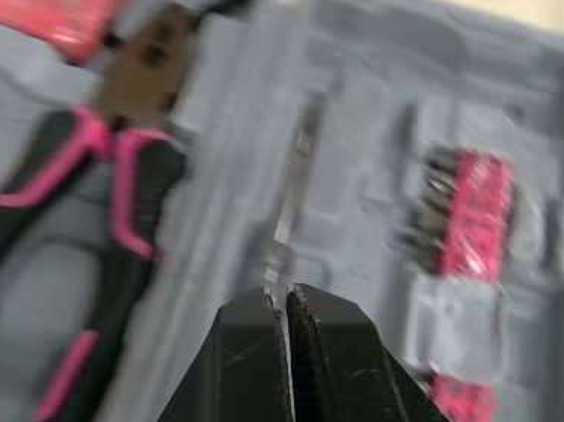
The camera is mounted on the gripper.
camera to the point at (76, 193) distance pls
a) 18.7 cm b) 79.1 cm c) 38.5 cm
a
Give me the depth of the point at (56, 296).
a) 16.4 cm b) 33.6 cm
a
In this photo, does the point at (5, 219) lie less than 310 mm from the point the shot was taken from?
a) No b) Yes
b
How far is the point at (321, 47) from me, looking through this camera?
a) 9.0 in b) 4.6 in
a
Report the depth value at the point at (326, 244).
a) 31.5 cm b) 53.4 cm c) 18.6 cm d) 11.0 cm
c
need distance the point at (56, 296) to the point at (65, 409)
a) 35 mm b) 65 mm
a
